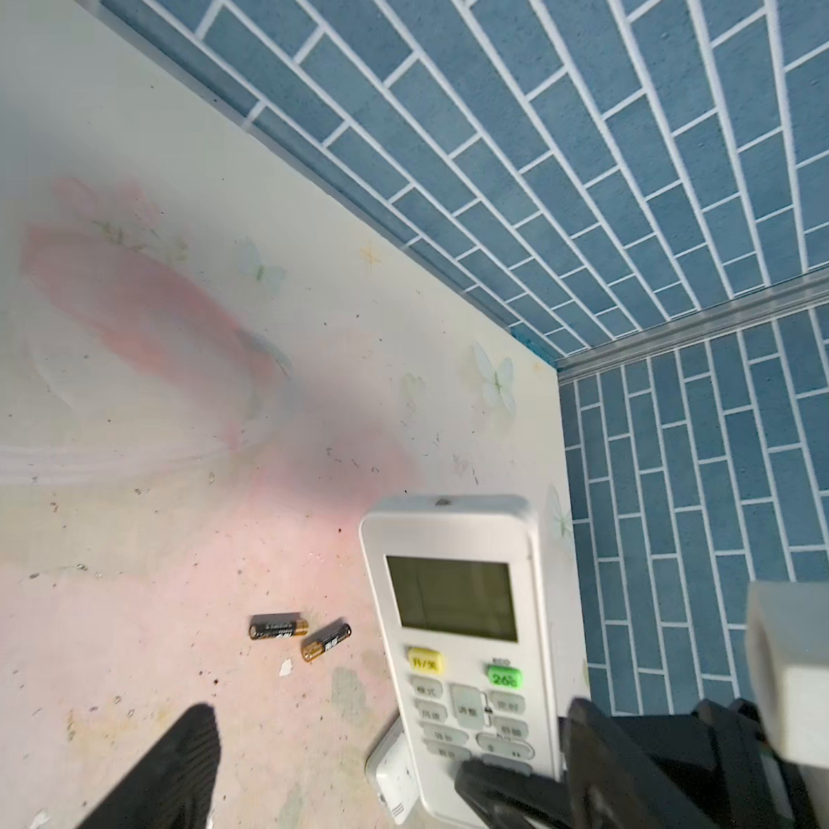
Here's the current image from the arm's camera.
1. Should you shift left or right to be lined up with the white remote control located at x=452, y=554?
right
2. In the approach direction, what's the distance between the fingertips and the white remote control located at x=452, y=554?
about 4.5 cm
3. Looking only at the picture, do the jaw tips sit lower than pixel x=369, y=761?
no
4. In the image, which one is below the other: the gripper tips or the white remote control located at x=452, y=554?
the gripper tips
